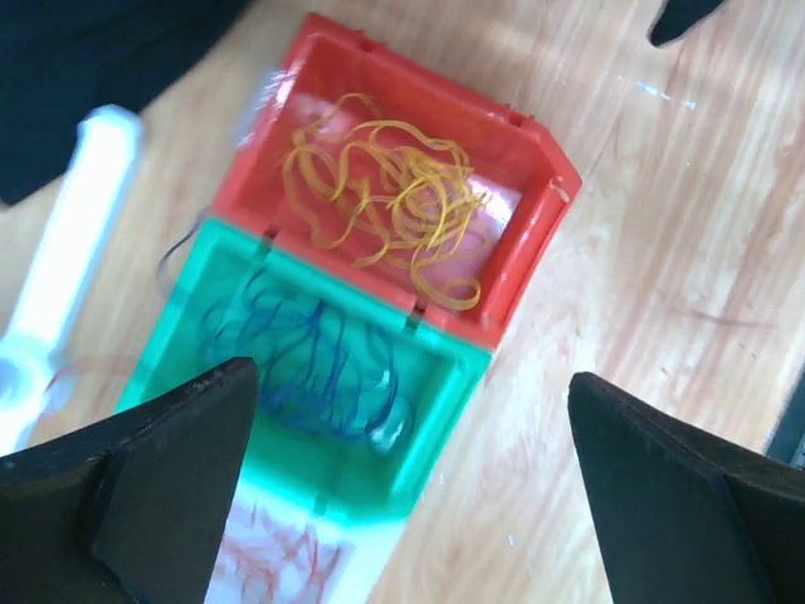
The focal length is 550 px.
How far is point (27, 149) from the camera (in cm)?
34.3
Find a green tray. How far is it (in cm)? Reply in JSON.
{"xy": [357, 483], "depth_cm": 33.4}
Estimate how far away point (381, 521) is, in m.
0.324
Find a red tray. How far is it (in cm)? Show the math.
Location: (338, 63)
Edge pixels: (259, 110), (542, 251)
Size in the image = √((542 - 259)² + (251 - 110)²) = 316 px
True size ≈ 18.2 cm
Depth = focal length · true size / size in the image = 550 · 18.2 / 316 = 31.7 cm
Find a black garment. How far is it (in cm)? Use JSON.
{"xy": [5, 66], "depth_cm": 32.0}
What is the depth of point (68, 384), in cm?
36.5
